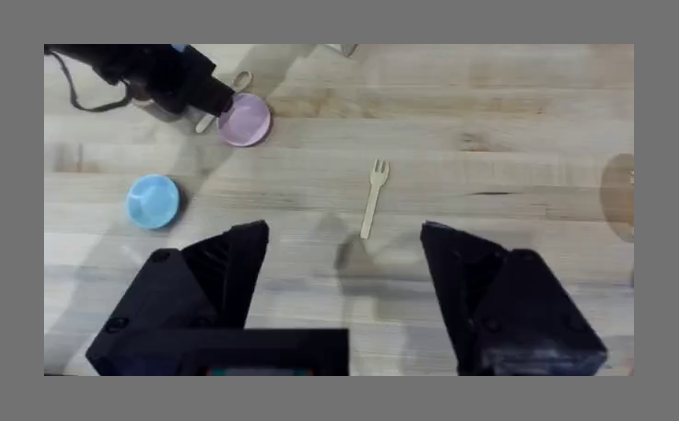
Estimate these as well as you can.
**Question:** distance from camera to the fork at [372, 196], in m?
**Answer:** 0.463

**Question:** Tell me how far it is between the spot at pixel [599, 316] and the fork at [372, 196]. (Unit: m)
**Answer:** 0.322

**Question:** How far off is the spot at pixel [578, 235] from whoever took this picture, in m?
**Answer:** 0.437

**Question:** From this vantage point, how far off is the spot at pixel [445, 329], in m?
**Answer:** 0.437

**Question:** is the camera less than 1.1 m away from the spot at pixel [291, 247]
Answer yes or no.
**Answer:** yes

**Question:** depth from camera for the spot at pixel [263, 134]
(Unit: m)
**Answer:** 0.480

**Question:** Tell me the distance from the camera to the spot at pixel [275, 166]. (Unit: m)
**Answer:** 0.483

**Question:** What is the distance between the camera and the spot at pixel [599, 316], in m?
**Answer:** 0.423

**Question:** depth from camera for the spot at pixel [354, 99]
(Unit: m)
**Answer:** 0.487

